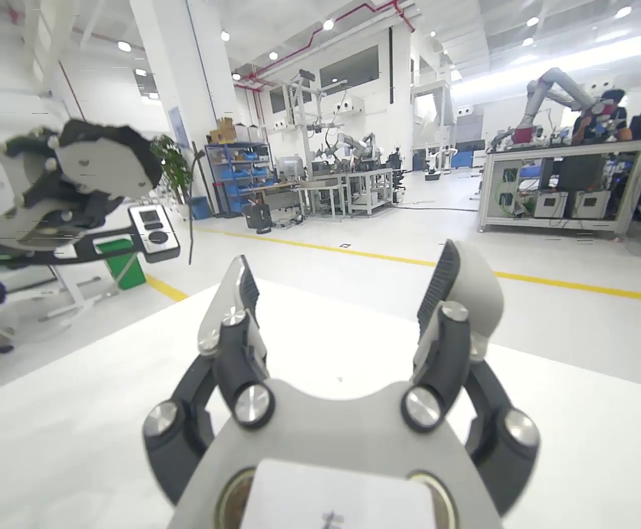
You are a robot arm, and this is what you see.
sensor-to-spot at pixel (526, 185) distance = 2.79 m
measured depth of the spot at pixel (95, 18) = 3.93 m
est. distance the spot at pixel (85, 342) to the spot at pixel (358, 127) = 6.64 m
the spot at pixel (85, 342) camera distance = 1.51 m
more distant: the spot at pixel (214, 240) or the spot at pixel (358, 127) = The spot at pixel (358, 127)
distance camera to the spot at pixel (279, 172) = 4.34 m
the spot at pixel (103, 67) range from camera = 4.72 m
